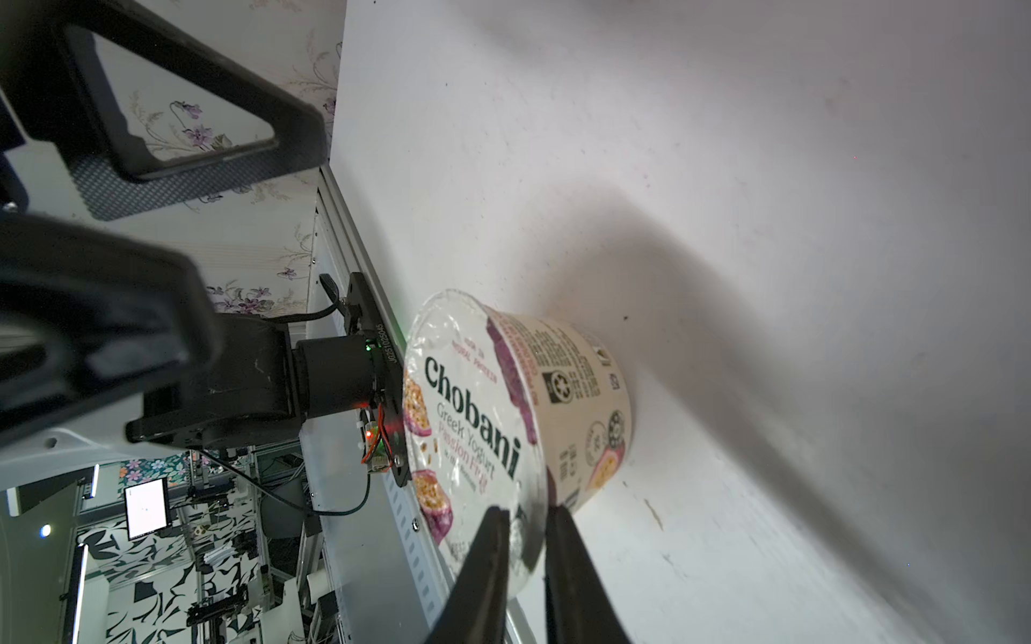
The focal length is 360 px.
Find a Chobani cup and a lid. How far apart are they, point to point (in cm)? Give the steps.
Chobani cup: at (517, 401), depth ≈ 9.2 cm
Lid: at (474, 446), depth ≈ 11.1 cm
Offset across the image ≈ 2.1 cm
Depth offset = 11.1 - 9.2 = 1.9 cm
Distance = √(offset across the image² + depth offset²) = √(2.1² + 1.9²) = 2.8 cm
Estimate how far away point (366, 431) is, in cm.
33.1
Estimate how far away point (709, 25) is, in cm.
10.1
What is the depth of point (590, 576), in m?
0.065
